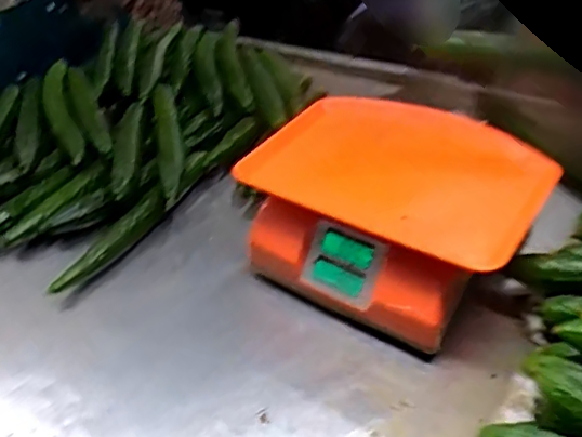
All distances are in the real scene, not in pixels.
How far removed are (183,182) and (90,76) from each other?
0.272 meters

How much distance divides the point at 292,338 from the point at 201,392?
112mm

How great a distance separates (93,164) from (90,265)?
0.567ft

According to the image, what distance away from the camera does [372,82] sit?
1.026 metres

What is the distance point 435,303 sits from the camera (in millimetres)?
594

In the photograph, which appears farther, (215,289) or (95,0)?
(95,0)

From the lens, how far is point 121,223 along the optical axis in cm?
75.8

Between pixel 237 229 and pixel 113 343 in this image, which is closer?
pixel 113 343

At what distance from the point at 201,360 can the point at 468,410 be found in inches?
10.42

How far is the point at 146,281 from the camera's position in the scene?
726mm

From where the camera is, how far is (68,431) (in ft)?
1.904

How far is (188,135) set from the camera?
34.27 inches

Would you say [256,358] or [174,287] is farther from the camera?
[174,287]

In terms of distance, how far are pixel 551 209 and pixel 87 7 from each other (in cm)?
79.8

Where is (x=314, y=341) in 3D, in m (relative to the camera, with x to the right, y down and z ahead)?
(0.025, 0.129, 0.656)

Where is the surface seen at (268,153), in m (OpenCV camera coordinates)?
(-0.025, -0.073, 0.694)

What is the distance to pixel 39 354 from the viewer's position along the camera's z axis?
2.129 feet

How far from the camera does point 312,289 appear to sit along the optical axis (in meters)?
0.667

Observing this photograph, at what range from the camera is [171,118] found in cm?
86.9

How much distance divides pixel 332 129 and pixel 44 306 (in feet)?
1.246

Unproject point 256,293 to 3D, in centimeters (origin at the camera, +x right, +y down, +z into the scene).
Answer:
(-3.9, 8.7, 72.0)

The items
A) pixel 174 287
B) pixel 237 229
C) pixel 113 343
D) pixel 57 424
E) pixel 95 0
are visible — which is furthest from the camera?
pixel 95 0

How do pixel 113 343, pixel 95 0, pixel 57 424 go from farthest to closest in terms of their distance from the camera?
1. pixel 95 0
2. pixel 113 343
3. pixel 57 424
